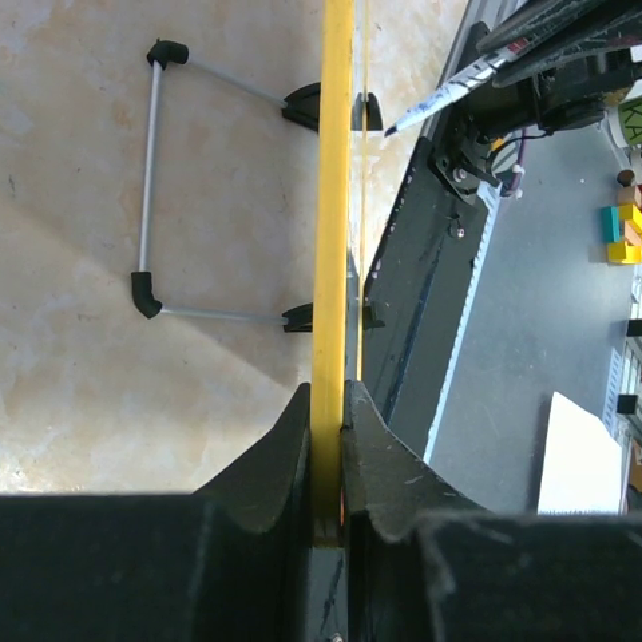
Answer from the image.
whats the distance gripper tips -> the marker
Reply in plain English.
Estimated at 7.7 inches.
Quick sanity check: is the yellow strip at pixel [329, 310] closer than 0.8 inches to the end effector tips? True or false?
False
